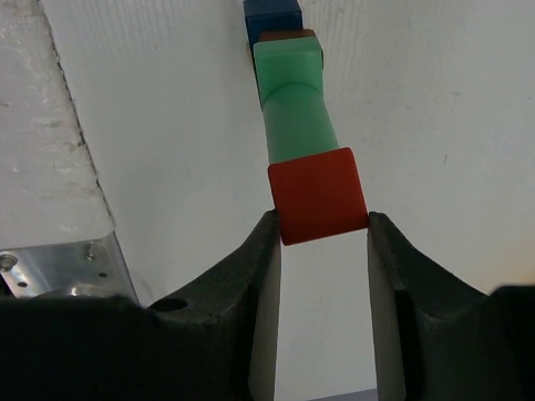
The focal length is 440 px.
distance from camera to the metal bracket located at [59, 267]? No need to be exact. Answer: 34 cm
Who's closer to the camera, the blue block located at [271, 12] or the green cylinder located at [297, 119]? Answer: the green cylinder
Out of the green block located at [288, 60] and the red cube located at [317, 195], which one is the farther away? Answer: the green block
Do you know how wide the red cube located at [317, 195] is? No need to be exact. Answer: 3 cm
